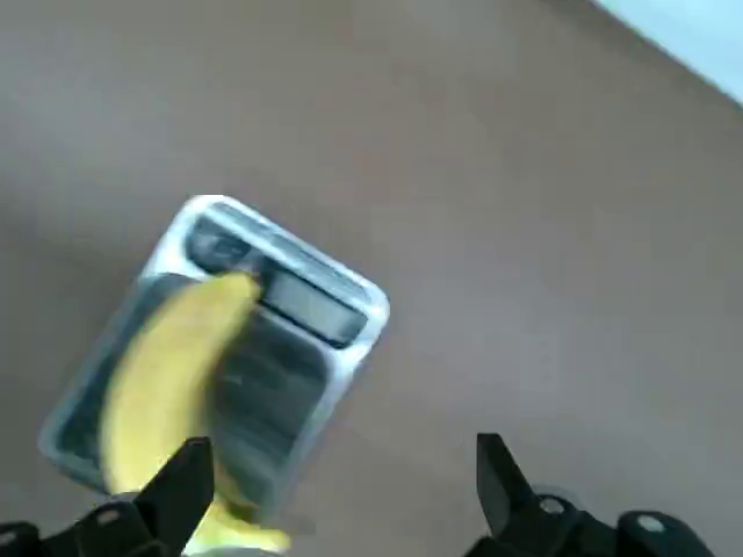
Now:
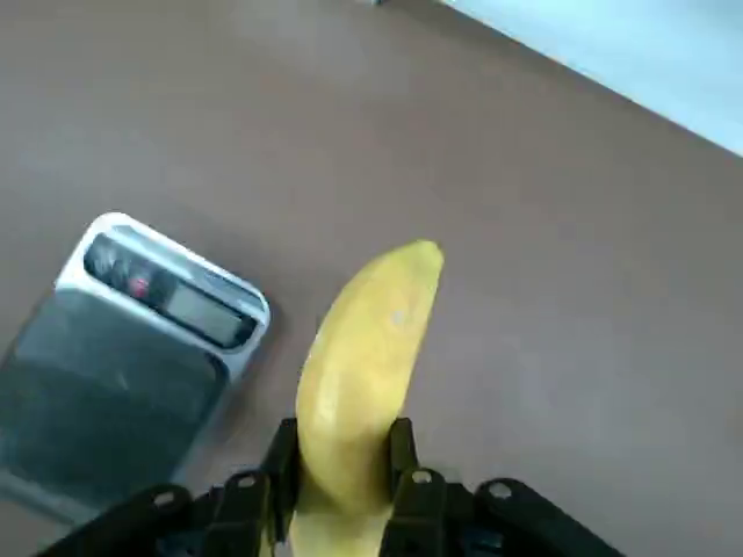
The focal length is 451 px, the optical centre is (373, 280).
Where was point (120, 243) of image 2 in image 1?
[219, 223]
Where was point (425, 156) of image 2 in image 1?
[530, 144]
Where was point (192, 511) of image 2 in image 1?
on the gripper
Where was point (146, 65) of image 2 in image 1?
[235, 22]
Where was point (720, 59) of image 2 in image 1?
out of view
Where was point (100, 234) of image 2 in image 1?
[199, 215]
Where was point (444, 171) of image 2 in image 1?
[547, 161]
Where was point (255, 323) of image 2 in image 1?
[367, 318]
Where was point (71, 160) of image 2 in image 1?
[151, 128]
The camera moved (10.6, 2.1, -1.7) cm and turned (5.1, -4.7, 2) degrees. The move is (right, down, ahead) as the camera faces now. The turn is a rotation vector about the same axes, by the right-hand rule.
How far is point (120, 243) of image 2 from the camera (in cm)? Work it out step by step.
In image 1: (219, 223)
Lens distortion: small
With the camera's turn undone = (219, 223) rotated by (-5.1, 4.7, -2) degrees = (259, 269)
Parallax in x = 259 - 120 = 139 px
Pixels from centre = 259 - 373 = -114 px
Depth = (focal length · move right - pixels from centre · move ahead) / parallax = (451 · 10.6 - (-114) · (-1.7)) / 139 = (4780.6 - 193.8) / 139 = 4586.8 / 139 = 33.0 cm
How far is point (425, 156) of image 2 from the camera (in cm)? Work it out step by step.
In image 1: (530, 144)
Lens distortion: small
With the camera's turn undone = (530, 144) rotated by (-5.1, 4.7, -2) degrees = (564, 177)
Parallax in x = 564 - 425 = 139 px
Pixels from centre = 564 - 373 = 191 px
Depth = (focal length · move right - pixels from centre · move ahead) / parallax = (451 · 10.6 - 191 · (-1.7)) / 139 = (4780.6 - (-324.7)) / 139 = 5105.3 / 139 = 36.7 cm
